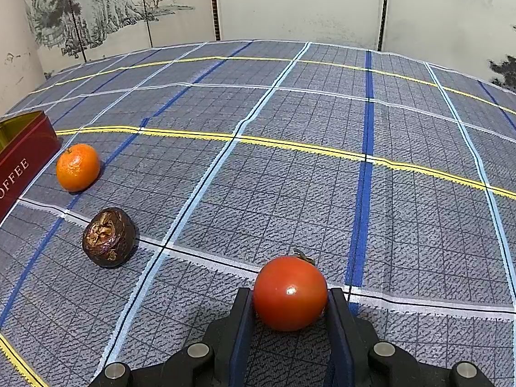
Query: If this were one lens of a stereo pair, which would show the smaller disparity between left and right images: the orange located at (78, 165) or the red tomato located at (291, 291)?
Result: the orange
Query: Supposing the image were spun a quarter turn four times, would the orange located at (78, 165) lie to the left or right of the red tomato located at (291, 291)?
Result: left
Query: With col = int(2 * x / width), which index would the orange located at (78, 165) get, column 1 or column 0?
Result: column 0
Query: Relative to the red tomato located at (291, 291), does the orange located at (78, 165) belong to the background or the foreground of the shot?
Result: the background
